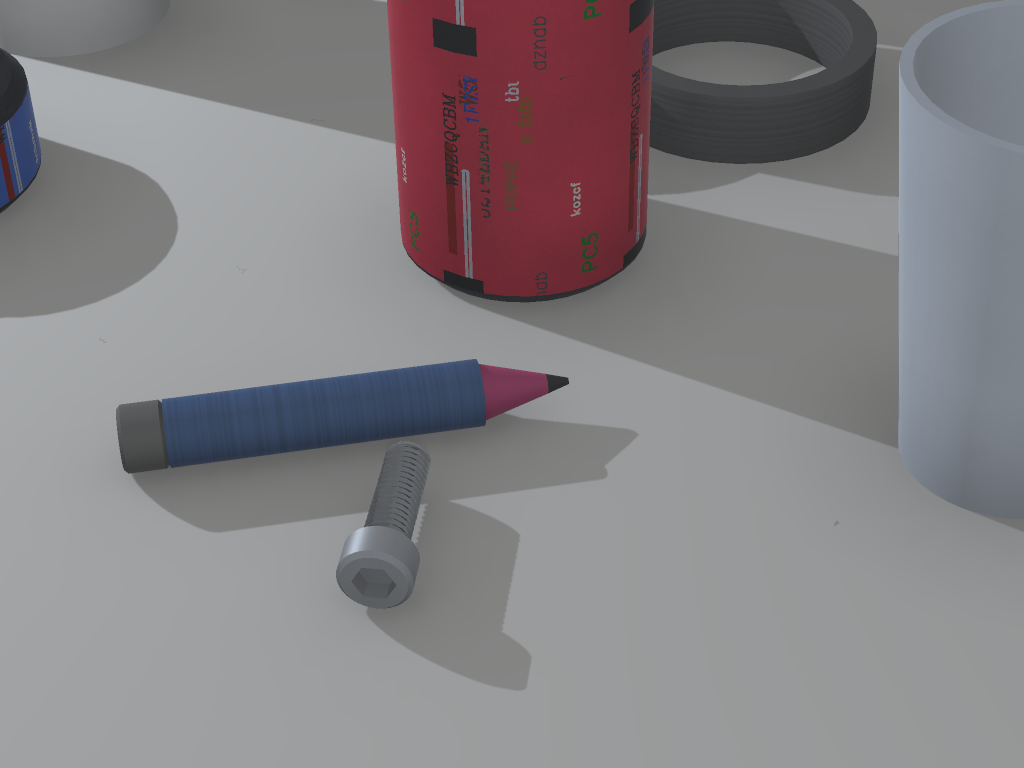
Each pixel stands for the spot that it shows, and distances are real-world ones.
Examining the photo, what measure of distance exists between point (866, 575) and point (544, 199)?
0.14 metres

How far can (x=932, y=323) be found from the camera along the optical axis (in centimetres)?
44.6

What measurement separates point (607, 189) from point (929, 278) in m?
0.12

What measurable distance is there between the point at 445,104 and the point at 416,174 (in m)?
0.03

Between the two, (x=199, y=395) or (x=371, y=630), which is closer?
(x=371, y=630)

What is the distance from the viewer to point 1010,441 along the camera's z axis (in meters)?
0.45

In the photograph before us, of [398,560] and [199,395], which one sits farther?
[199,395]

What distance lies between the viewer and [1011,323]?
1.409 ft

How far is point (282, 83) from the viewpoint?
0.65 metres

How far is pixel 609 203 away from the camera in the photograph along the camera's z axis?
0.53 meters

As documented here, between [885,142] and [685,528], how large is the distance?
20.2 cm

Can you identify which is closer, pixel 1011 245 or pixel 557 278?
pixel 1011 245

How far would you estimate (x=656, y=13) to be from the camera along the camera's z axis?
0.66m

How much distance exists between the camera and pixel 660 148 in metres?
0.61

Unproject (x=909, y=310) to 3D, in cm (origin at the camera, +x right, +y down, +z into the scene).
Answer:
(9.6, -1.8, 45.6)

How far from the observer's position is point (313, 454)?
1.624 ft

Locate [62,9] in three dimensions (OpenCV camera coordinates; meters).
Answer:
(-0.157, -0.131, 0.661)

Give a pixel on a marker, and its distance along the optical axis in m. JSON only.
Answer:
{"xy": [321, 413], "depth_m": 0.485}
